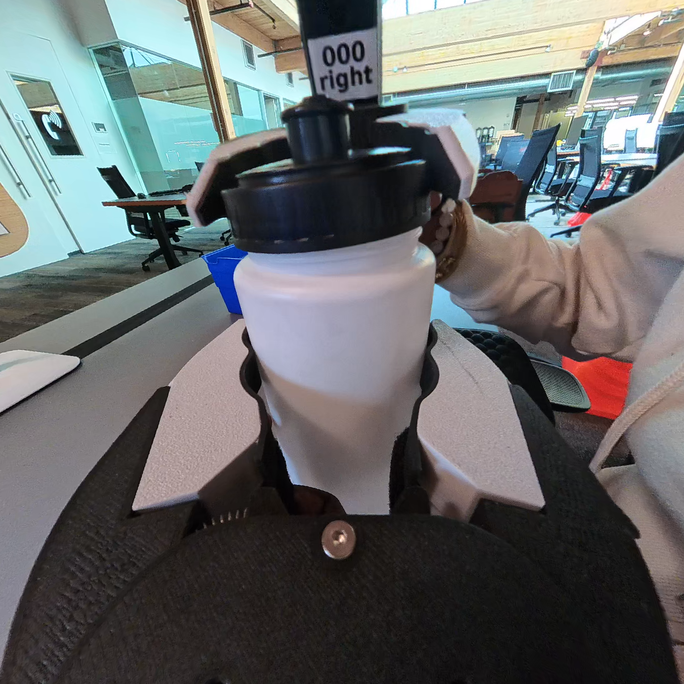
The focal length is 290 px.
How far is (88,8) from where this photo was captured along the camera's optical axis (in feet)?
12.06

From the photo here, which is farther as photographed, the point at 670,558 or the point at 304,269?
the point at 670,558

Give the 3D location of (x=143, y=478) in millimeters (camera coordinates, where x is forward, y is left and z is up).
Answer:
(63, 44, -30)

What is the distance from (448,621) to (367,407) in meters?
0.06

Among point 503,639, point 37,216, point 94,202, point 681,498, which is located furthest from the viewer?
point 94,202

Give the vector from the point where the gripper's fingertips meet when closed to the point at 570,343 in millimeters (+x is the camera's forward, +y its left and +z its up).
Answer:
(172, -253, -11)

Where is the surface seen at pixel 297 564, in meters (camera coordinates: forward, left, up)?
(0.046, 0.007, -0.036)

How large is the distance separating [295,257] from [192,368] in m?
0.05

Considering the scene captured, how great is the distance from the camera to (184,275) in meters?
0.71

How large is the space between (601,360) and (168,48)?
21.846 ft

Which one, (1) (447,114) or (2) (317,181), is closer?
(2) (317,181)

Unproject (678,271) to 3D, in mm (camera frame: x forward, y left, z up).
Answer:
(214, -251, 52)

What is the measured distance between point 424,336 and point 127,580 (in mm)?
93

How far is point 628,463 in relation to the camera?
0.717 ft

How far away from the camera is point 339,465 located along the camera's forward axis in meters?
0.11

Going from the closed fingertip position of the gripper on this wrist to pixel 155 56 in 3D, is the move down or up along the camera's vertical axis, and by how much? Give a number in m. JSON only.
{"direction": "up", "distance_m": 4.255}

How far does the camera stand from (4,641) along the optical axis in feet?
0.52

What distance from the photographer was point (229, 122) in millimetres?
3987

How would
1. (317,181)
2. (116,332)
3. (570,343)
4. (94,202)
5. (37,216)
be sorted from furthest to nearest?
(94,202)
(37,216)
(116,332)
(570,343)
(317,181)

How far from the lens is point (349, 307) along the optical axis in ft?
0.26

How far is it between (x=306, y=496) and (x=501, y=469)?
18.4 cm

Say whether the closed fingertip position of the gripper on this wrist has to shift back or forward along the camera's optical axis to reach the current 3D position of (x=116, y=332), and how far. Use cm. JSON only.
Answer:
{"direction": "forward", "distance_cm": 32.5}

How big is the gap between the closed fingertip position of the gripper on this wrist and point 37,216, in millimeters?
5403

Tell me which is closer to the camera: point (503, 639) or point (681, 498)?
point (503, 639)

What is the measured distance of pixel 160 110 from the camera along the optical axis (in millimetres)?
4455

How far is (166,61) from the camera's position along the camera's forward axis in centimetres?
441.5

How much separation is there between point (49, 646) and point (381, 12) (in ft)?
0.83
